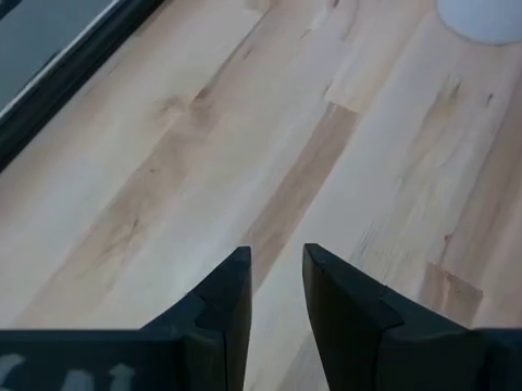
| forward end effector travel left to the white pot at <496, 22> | 23.1 centimeters |
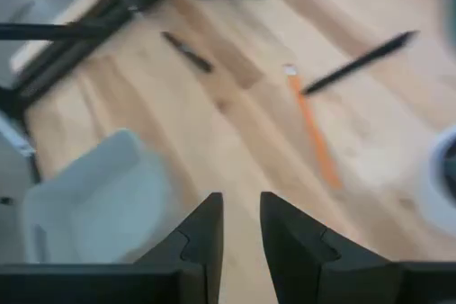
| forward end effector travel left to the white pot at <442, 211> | 15.5 centimeters |
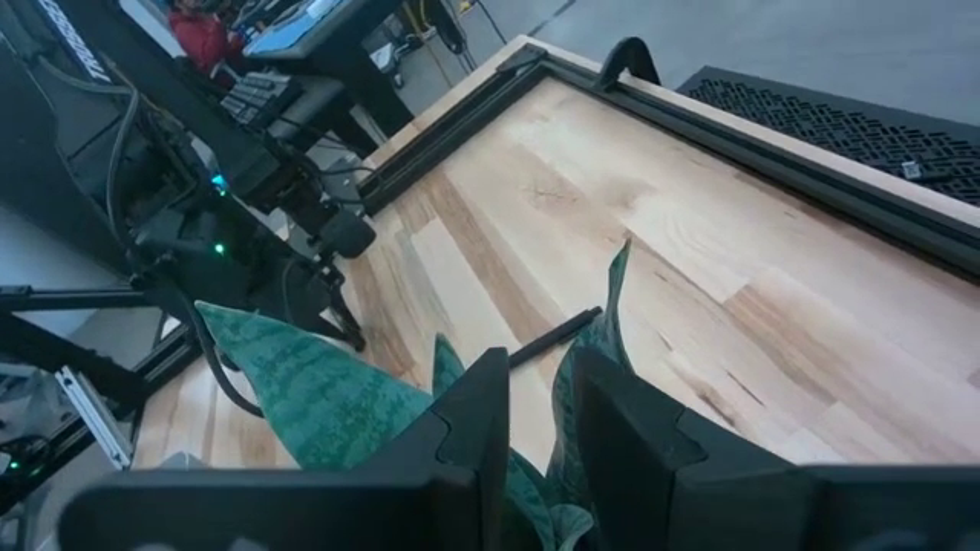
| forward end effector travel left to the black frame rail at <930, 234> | 17.9 centimeters |
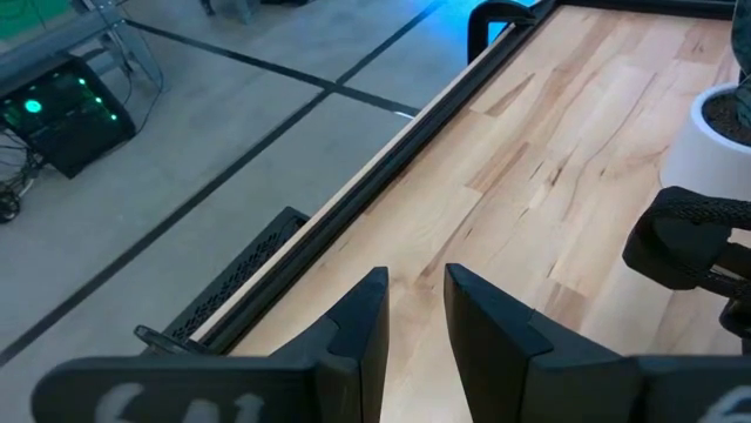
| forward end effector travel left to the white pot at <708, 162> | 19.8 centimeters |
